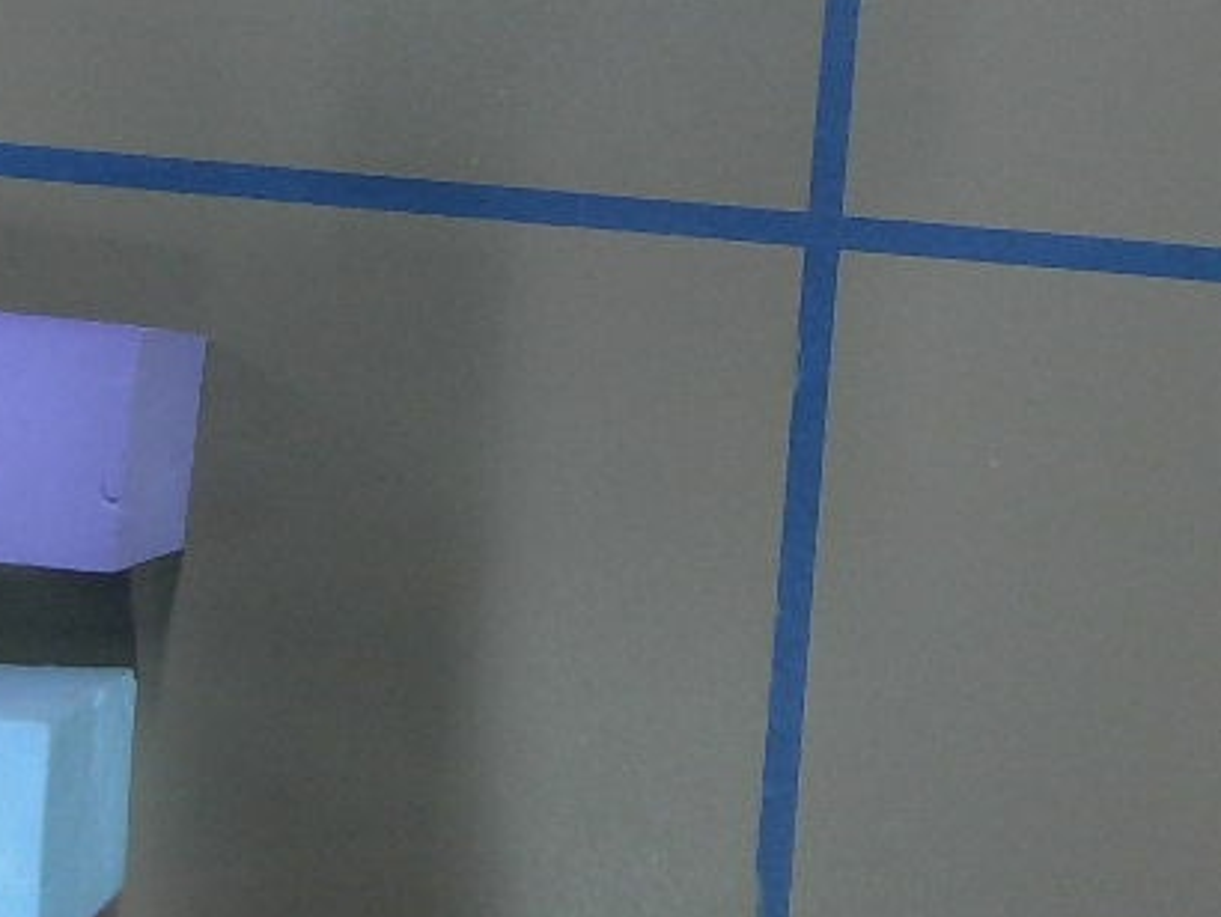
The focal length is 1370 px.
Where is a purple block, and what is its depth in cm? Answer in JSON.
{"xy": [34, 433], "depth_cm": 33.5}
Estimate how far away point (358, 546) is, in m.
0.393
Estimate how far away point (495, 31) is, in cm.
40.6
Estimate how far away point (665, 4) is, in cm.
40.7
